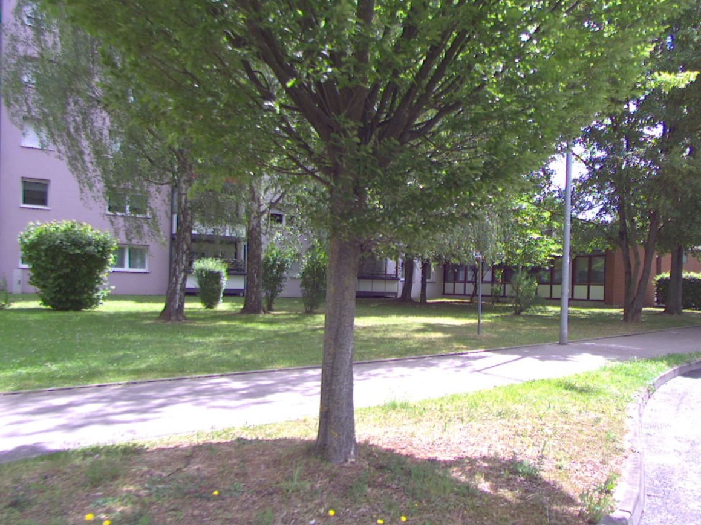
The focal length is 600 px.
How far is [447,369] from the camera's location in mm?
9462

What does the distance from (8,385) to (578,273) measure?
29.6m

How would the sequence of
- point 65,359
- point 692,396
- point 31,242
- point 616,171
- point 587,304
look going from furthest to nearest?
point 587,304
point 31,242
point 616,171
point 65,359
point 692,396

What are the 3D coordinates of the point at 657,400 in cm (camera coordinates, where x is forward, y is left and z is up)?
(798, -421, -182)

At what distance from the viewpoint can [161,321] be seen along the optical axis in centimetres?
1578

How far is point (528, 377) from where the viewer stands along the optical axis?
28.8 feet

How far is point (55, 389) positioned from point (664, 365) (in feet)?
30.7

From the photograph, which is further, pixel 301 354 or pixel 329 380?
pixel 301 354

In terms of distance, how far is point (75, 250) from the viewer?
63.0 ft

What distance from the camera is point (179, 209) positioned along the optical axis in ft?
53.3

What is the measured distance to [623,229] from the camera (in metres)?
19.9

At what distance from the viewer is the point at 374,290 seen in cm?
3637

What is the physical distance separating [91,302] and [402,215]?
760 inches

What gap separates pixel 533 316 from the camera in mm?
21689

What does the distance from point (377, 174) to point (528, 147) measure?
0.96m

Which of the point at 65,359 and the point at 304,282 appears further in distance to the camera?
the point at 304,282

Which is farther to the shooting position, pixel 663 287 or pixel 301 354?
pixel 663 287

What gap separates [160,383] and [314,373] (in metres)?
2.19

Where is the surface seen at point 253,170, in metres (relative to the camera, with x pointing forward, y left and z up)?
(4.51, 0.71, 0.65)

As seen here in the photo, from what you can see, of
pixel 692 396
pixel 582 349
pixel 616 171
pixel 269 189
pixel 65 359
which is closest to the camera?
pixel 269 189

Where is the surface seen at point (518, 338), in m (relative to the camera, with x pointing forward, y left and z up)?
(13.83, -3.93, -1.70)

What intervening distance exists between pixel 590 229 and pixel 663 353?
945 centimetres

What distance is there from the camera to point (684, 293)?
29175 mm
